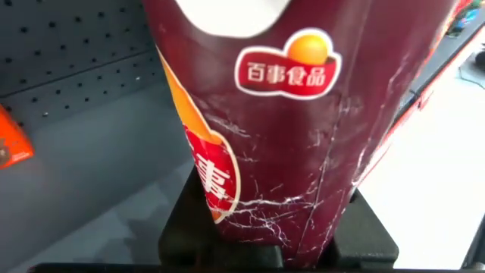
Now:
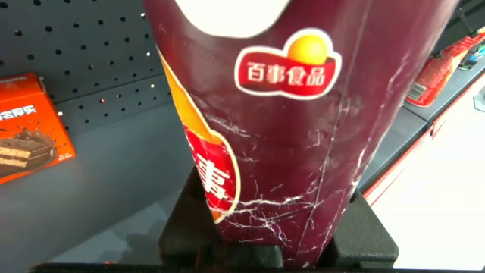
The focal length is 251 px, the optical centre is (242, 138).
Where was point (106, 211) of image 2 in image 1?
[70, 213]
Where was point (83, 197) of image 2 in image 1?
[44, 199]
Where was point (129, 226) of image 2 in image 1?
[96, 227]
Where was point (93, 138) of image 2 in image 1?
[54, 133]
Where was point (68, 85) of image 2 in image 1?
[13, 75]
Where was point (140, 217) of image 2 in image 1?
[109, 216]
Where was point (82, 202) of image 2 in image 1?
[43, 204]
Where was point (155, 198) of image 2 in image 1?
[126, 194]
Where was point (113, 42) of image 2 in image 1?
[61, 23]
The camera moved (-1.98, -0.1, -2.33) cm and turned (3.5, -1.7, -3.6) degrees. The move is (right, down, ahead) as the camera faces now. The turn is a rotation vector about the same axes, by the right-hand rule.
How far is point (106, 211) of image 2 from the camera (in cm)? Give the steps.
Match in image 1: (70, 213)
Lens distortion: small
Without the rotation = (70, 213) rotated by (-3.5, 1.7, 3.6) degrees = (73, 218)
Disparity in x = 73 - 106 = -33 px
Pixels from centre = 73 - 242 = -169 px
Depth = (focal length * move right - pixels from centre * move ahead) / disparity = (251 * (-1.98) - (-169) * (-2.33)) / (-33) = (-496.98 - 393.77) / (-33) = -890.75 / (-33) = 27.0 cm
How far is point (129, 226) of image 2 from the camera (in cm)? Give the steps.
Match in image 1: (96, 227)
Lens distortion: small
Without the rotation = (96, 227) rotated by (-3.5, 1.7, 3.6) degrees = (97, 234)
Disparity in x = 97 - 129 = -32 px
Pixels from centre = 97 - 242 = -145 px
Depth = (focal length * move right - pixels from centre * move ahead) / disparity = (251 * (-1.98) - (-145) * (-2.33)) / (-32) = (-496.98 - 337.85) / (-32) = -834.83 / (-32) = 26.1 cm
